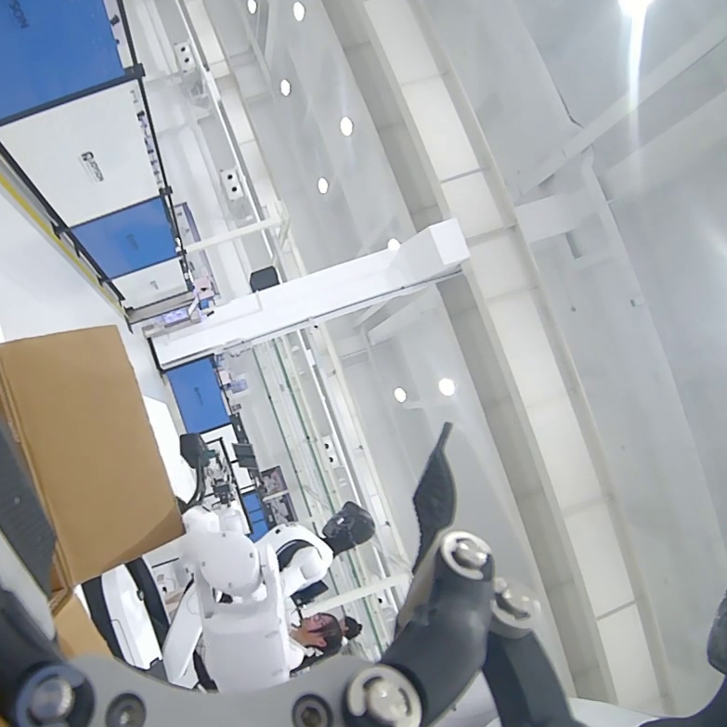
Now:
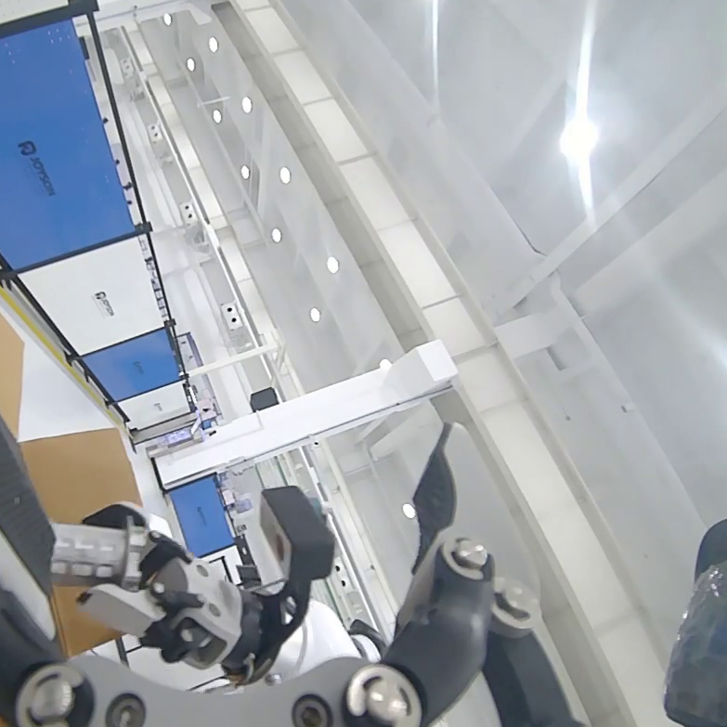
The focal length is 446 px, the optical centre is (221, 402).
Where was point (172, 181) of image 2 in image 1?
[165, 15]
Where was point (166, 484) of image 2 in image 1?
[163, 364]
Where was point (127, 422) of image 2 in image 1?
[122, 301]
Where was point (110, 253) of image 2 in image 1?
[97, 104]
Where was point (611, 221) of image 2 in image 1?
[658, 93]
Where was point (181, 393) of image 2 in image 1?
[178, 270]
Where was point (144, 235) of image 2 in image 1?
[135, 81]
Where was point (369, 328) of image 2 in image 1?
[381, 202]
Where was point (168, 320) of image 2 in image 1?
[163, 188]
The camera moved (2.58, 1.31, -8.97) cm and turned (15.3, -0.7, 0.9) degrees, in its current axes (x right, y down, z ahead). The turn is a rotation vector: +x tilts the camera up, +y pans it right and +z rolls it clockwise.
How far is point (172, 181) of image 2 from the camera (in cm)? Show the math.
In image 1: (165, 15)
Lens distortion: too large to triangulate
Estimated depth ≈ 736.3 cm
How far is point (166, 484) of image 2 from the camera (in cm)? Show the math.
In image 1: (163, 364)
Lens distortion: small
Without the rotation = (163, 364) rotated by (-15.3, 0.7, -0.9) degrees = (168, 485)
Disparity in x = 168 - 166 = 2 px, too small to triangulate
Estimated depth ≈ 659.3 cm
